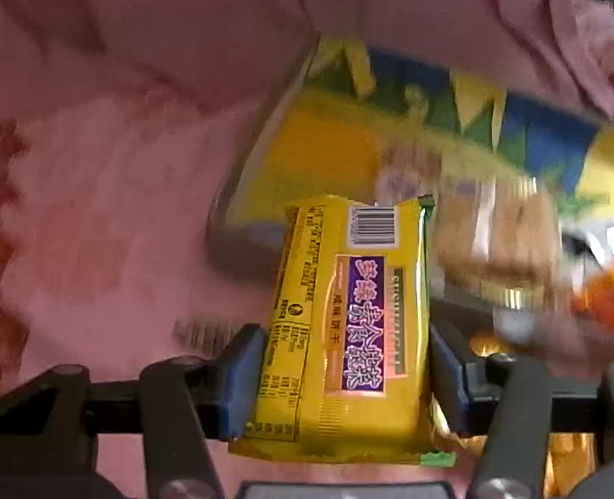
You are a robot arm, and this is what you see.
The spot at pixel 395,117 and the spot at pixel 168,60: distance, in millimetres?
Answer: 197 millimetres
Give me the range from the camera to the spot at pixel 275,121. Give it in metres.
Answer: 0.377 metres
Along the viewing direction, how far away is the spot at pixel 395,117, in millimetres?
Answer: 428 millimetres
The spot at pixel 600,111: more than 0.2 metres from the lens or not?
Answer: yep
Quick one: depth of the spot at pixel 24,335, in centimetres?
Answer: 22.8 centimetres
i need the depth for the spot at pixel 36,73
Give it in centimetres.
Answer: 36.7 centimetres
